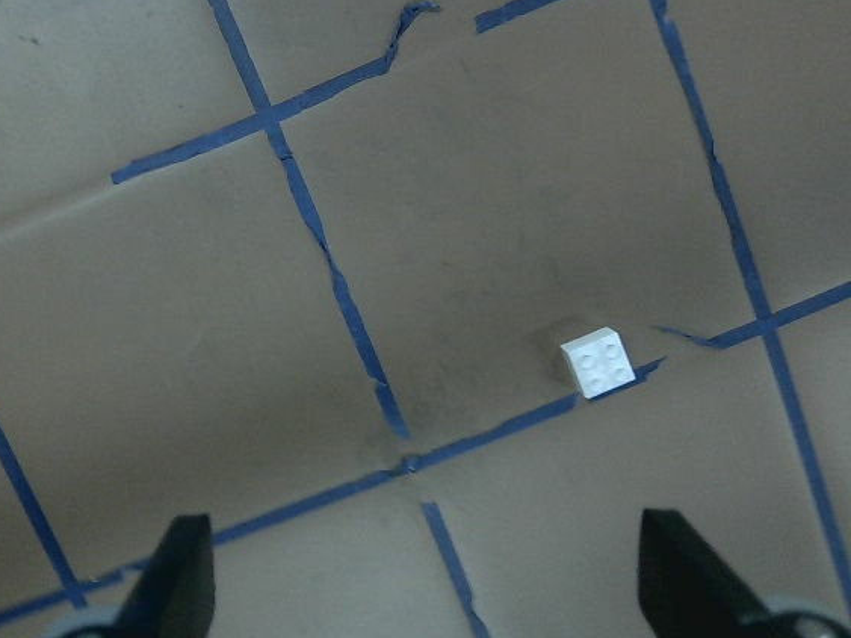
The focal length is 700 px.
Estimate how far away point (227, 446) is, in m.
0.444
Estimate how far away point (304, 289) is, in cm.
43.0
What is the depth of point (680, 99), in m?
0.415
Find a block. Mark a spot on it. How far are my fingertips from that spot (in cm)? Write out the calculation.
Where the fingertips would meet: at (423, 533), depth ~ 16.0 cm
Block: at (597, 359), depth ~ 41.6 cm
Ahead = object depth - fingertip depth = 41.6 - 16.0 = 25.6 cm
Right of the fingertips ~ 12.1 cm
Down from the fingertips ~ -0.7 cm
Total distance = sqrt(ahead**2 + right**2 + down**2) = sqrt(25.6**2 + 12.1**2 + (-0.7)**2) = 28.3 cm
